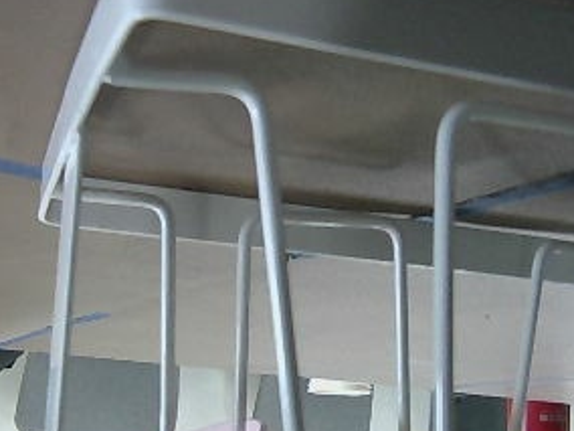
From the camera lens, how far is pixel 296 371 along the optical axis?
15.2 cm

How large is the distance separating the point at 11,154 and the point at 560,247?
152mm

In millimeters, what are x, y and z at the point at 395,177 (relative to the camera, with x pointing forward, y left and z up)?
(243, -28, 10)

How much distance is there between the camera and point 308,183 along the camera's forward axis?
0.25 metres

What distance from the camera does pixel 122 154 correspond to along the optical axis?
0.23 meters

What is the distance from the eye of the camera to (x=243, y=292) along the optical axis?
0.24 meters

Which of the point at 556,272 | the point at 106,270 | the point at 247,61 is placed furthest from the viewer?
the point at 106,270

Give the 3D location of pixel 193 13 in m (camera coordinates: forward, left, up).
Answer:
(0.129, 0.013, 0.027)

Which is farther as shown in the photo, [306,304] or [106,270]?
[306,304]

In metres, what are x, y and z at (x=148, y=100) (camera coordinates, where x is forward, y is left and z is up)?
(0.200, 0.029, 0.024)

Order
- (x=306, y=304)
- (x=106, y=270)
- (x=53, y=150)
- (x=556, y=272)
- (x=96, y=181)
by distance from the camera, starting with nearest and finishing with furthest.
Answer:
(x=53, y=150)
(x=96, y=181)
(x=556, y=272)
(x=106, y=270)
(x=306, y=304)

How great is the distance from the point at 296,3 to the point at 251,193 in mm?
130

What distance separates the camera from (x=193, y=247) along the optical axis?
32.9 cm

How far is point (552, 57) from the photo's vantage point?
147 mm

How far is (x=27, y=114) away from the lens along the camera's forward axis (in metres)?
0.21

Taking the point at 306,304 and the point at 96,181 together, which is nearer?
the point at 96,181

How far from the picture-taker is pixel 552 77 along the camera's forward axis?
14.7cm

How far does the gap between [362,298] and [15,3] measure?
27.3 centimetres

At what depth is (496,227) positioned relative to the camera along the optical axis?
0.29m

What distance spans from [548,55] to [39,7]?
0.273 feet

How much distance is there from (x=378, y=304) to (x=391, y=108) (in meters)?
0.24

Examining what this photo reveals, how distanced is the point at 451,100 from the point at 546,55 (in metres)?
0.05

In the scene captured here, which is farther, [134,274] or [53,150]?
[134,274]
